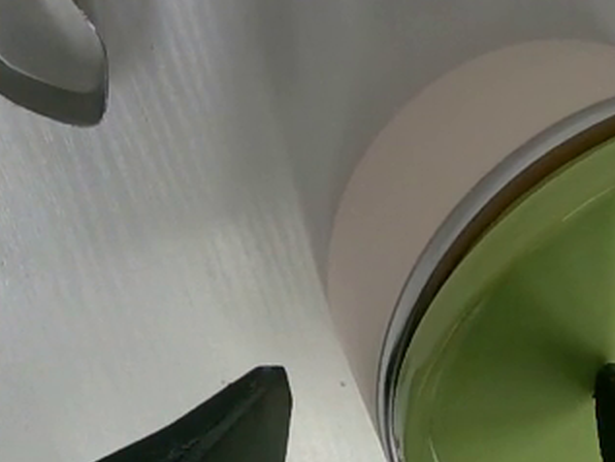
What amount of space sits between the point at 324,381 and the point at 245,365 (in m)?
0.023

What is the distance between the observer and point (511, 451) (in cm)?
14.0

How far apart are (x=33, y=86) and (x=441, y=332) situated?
0.088 metres

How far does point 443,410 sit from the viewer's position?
130 mm

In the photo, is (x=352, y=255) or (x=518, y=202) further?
(x=352, y=255)

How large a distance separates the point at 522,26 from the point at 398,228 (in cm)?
7.4

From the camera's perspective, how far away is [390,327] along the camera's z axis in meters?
0.127

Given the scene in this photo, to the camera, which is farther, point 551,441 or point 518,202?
point 551,441

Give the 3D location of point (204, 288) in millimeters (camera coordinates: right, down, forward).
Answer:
(-25, 14, 194)

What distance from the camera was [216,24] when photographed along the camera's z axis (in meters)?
0.171

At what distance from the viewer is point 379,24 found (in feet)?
0.580

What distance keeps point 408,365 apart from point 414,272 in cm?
1.5

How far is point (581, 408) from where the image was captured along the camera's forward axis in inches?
5.50

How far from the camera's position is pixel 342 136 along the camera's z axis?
18.6cm

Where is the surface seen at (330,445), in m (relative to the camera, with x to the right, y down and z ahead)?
(0.007, 0.063, 0.220)

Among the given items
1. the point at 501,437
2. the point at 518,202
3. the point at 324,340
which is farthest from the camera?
the point at 324,340

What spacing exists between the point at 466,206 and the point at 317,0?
0.072 m

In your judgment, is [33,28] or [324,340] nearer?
[33,28]

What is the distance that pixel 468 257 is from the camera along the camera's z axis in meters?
0.117

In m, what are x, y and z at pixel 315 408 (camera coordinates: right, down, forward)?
(0.002, 0.050, 0.214)

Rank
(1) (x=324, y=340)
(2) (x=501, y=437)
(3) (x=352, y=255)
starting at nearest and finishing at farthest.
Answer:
(2) (x=501, y=437)
(3) (x=352, y=255)
(1) (x=324, y=340)

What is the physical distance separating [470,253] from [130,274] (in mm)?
99

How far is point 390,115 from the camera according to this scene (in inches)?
7.31
